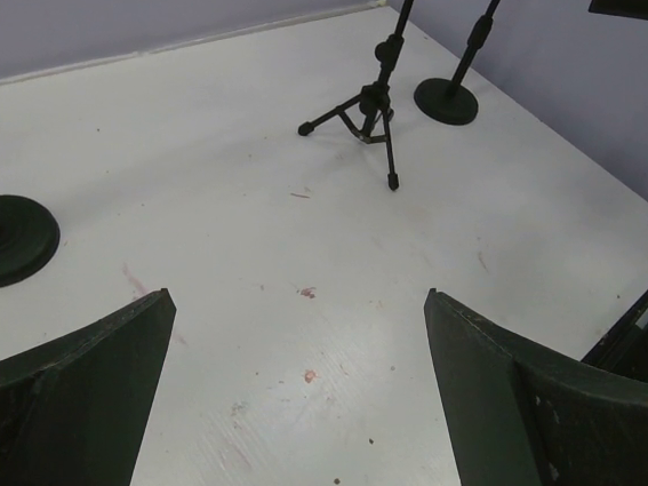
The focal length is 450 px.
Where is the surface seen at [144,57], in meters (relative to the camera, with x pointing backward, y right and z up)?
(-0.678, -0.275, 0.283)

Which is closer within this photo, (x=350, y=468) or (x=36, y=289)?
(x=350, y=468)

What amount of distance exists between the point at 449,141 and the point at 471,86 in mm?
182

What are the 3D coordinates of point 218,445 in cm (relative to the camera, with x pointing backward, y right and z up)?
(-37.9, -9.0, -17.3)

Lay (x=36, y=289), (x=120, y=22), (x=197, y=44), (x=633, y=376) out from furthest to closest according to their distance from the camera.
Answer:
(x=197, y=44)
(x=120, y=22)
(x=633, y=376)
(x=36, y=289)

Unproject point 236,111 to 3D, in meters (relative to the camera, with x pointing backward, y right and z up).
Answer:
(-0.642, -0.127, 0.189)

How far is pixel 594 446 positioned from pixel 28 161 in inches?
24.03

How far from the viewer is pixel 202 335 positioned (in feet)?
1.426

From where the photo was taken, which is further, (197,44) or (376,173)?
(197,44)

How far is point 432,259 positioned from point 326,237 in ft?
0.437

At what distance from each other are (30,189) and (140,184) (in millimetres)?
117

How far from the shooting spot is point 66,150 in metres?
0.540

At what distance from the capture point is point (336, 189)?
0.590 metres

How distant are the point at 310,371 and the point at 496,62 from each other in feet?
2.328

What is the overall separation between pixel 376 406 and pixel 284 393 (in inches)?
3.53

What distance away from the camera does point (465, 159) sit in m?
0.679

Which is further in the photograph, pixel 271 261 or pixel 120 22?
pixel 120 22

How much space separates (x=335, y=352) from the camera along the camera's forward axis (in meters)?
0.452

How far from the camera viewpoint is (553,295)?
21.81 inches

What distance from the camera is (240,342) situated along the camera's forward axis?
1.439 feet

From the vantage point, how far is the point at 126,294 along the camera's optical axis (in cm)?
44.4

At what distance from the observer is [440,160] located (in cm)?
66.6

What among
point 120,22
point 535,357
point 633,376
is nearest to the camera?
point 535,357
